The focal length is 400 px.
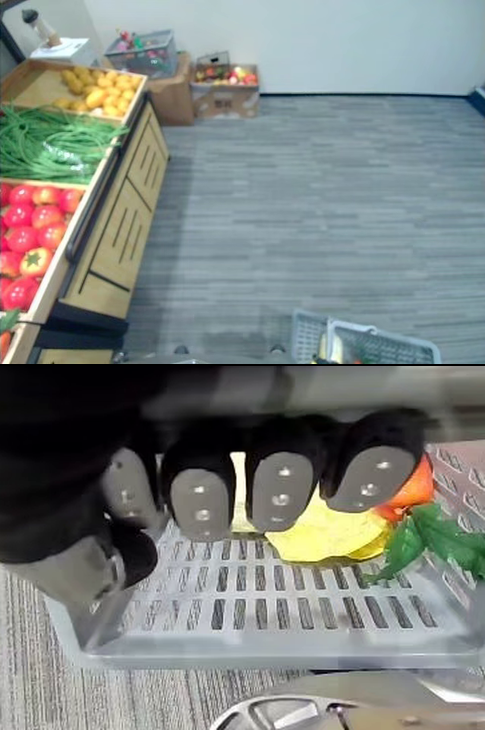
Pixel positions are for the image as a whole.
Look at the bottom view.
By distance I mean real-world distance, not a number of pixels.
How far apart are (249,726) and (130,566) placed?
147 mm

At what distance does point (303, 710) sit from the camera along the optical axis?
0.704 ft

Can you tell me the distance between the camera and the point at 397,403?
0.264 feet

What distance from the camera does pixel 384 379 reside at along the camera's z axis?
0.078 metres

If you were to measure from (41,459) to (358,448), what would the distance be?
0.187ft

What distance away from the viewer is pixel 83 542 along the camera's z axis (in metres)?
0.081

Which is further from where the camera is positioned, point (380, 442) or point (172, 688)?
point (172, 688)

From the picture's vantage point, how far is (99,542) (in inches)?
3.40

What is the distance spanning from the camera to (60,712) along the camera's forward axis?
0.610 meters

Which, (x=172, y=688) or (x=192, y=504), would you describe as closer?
(x=192, y=504)

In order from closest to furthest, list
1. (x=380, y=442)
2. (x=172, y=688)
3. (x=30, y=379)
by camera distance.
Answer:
(x=30, y=379) < (x=380, y=442) < (x=172, y=688)

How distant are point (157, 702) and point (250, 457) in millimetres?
586

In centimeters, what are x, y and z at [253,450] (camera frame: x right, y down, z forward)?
(0.2, -1.9, 8.1)

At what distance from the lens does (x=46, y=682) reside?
24.56 inches

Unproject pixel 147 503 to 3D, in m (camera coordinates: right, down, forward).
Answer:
(-0.022, -0.010, 0.090)

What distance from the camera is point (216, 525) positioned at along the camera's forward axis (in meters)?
0.096

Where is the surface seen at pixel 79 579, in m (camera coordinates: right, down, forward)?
(-0.037, 0.007, 0.088)

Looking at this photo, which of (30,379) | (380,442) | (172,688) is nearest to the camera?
(30,379)

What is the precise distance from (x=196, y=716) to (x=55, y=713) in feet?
0.762

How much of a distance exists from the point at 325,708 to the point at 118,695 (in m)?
0.481

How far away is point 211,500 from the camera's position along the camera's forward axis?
88 millimetres

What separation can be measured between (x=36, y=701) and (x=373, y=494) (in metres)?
0.689
